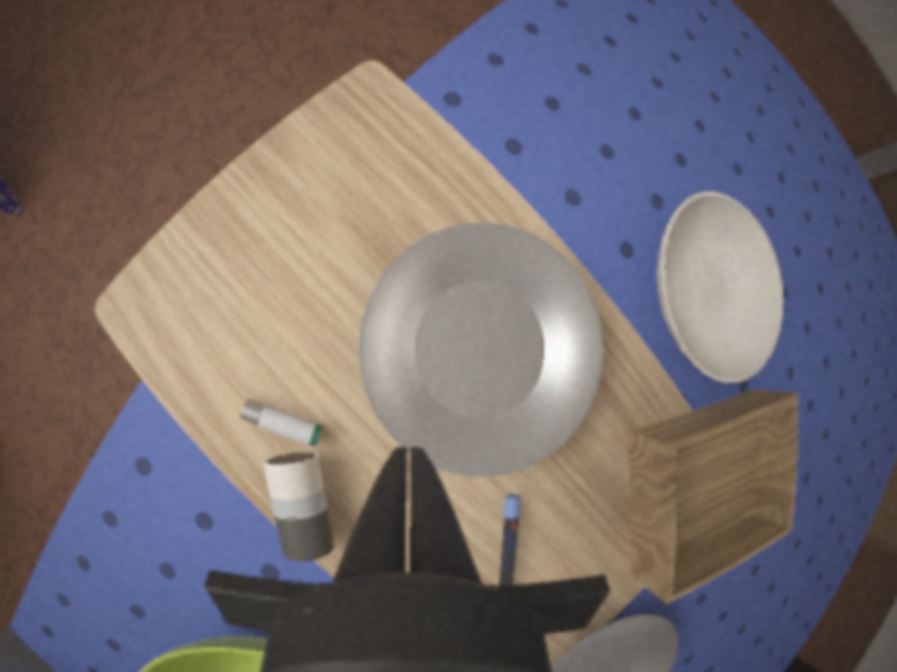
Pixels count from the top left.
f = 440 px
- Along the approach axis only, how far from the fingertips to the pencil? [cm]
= 6.4
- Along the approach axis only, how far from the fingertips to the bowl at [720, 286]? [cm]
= 17.5
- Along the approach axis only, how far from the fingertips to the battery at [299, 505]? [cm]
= 5.0
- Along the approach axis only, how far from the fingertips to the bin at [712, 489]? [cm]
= 9.2
